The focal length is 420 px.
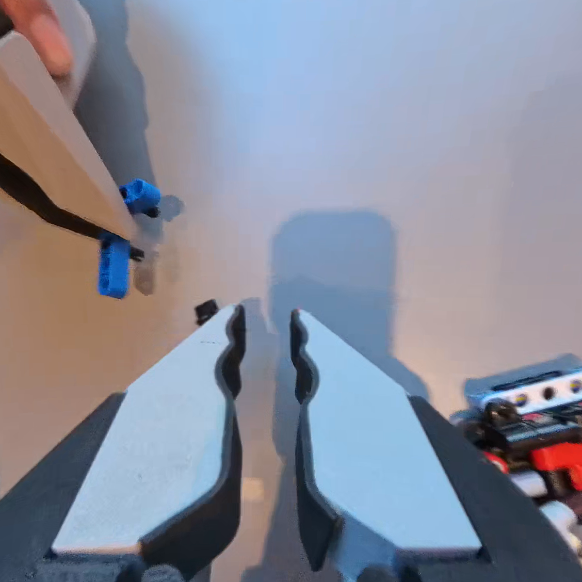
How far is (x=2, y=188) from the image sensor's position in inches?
5.42

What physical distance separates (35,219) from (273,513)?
0.170m

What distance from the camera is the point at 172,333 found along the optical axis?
0.576 feet

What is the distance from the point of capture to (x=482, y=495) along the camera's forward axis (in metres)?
0.069

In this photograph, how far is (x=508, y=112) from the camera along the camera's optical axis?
0.551ft

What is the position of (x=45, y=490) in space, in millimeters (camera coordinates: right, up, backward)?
(-43, -35, -65)

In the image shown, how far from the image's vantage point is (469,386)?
0.154m

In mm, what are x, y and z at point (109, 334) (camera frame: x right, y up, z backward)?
(-82, -22, -180)

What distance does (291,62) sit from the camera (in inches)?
7.30

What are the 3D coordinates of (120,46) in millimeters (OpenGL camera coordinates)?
(-77, 104, -200)

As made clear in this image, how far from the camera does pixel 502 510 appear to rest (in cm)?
6.7

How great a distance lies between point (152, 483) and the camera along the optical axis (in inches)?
2.66

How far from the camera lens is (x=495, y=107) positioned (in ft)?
0.555
